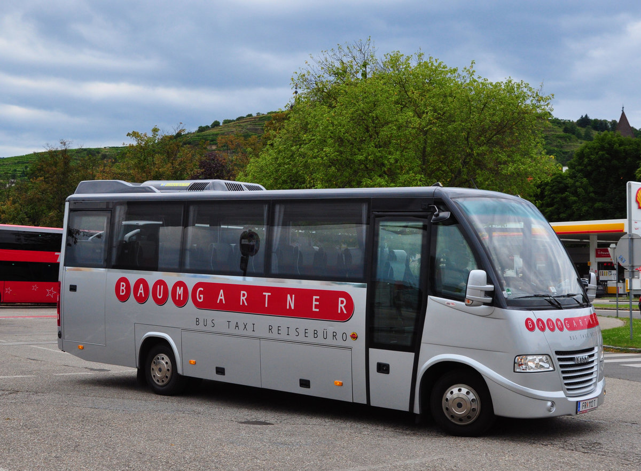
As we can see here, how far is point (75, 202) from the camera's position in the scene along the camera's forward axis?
38.9 feet

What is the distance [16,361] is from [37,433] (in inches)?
302

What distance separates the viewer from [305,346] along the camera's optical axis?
28.8 ft

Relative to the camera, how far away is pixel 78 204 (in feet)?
38.7

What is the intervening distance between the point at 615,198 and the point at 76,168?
50662 millimetres

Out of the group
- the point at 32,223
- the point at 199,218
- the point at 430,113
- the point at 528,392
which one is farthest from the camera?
the point at 32,223

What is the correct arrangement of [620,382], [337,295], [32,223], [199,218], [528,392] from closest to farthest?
[528,392], [337,295], [199,218], [620,382], [32,223]

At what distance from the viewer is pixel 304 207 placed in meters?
9.07

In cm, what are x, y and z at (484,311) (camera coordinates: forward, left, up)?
(734, -171, -80)

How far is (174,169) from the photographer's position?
69.6 metres

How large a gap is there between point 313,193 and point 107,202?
13.3ft

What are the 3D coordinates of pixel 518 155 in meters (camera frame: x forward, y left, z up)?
(38.69, -10.91, 4.41)

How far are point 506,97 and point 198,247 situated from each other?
3210cm

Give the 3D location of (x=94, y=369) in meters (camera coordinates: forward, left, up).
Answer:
(13.68, 4.40, -2.61)

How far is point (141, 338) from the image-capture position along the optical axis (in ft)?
34.8

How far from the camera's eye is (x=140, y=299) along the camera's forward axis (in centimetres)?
1061

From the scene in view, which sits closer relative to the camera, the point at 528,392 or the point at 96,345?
the point at 528,392

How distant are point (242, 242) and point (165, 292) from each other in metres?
1.59

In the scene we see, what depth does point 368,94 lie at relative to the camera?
37250 mm

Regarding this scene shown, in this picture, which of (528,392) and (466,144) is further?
(466,144)

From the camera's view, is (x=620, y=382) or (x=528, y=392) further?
(x=620, y=382)

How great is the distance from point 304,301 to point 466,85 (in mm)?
33992

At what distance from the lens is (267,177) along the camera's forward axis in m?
47.3
